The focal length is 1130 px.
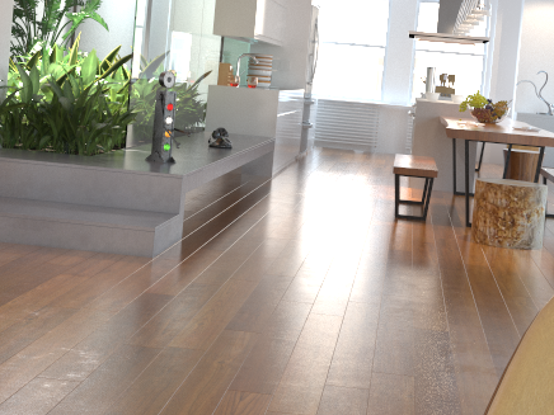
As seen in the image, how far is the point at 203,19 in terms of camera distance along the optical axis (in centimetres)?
1004

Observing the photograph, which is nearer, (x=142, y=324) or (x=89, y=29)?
(x=142, y=324)

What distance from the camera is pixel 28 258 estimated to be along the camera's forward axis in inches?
213

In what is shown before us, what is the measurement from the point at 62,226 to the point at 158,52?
291 centimetres

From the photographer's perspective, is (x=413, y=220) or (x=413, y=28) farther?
(x=413, y=28)

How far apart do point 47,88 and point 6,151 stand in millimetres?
698

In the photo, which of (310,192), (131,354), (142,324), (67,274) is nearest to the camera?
(131,354)

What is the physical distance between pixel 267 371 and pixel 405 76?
1196 cm

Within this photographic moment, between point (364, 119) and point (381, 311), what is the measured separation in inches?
420

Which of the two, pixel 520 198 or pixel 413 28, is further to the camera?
pixel 413 28

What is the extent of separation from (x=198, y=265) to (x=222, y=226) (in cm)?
144

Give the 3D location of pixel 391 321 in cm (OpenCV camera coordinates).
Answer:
(47, 47, 469)

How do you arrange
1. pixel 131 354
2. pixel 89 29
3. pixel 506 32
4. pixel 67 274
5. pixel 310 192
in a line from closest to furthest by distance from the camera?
pixel 131 354, pixel 67 274, pixel 310 192, pixel 89 29, pixel 506 32

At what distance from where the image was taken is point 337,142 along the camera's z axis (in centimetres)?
1557

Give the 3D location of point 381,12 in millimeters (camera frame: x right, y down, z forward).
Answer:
(1454, -2710, 15439)

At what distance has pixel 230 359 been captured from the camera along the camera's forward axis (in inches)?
153

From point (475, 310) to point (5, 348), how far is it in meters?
2.21

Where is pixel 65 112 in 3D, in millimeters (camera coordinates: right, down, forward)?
(-1285, -581, 6844)

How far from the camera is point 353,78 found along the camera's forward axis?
1555 centimetres

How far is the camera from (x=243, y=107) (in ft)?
34.6

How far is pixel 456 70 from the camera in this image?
15.4m

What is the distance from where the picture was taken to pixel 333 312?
4.77 metres

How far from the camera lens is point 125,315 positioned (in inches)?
173
